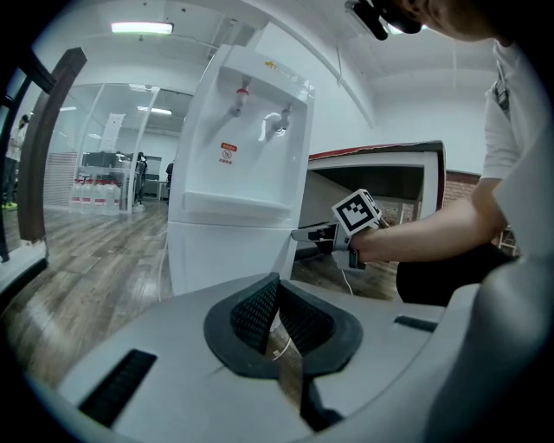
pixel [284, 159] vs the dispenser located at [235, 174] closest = the dispenser located at [235, 174]
